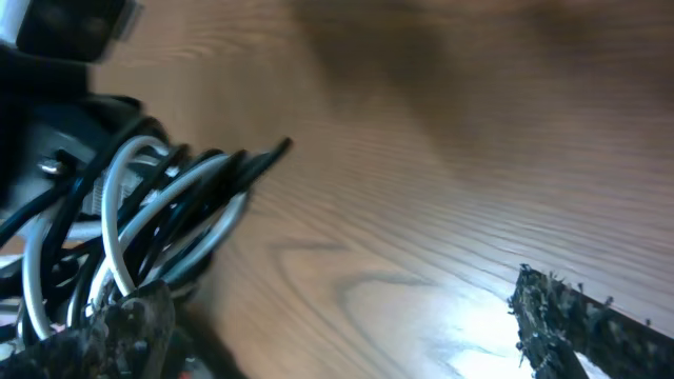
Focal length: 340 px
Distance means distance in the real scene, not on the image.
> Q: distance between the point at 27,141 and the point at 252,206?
Around 25 centimeters.
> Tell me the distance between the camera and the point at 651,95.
Around 16 centimeters.
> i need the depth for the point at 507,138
Around 20 centimeters.
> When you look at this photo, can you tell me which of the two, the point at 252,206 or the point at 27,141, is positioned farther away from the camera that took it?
The point at 252,206.
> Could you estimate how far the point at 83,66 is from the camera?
Around 17 centimeters.
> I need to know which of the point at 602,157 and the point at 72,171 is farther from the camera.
The point at 602,157.
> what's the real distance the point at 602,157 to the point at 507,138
Around 5 centimeters.
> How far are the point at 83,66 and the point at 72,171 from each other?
Around 6 centimeters.
